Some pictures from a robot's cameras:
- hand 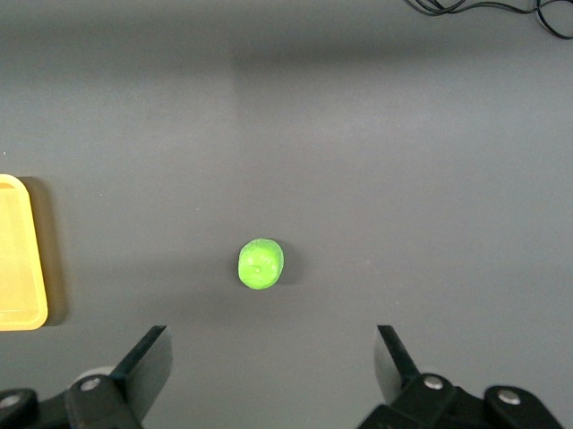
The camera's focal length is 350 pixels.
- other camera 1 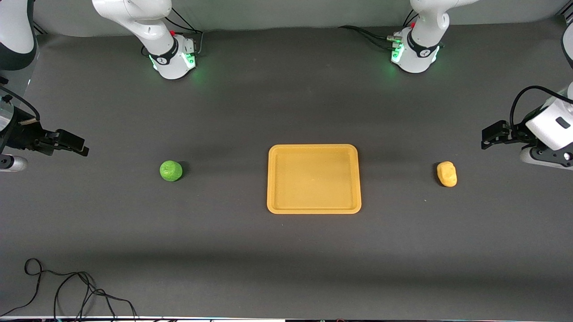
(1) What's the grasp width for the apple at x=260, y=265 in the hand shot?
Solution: 7.0 cm
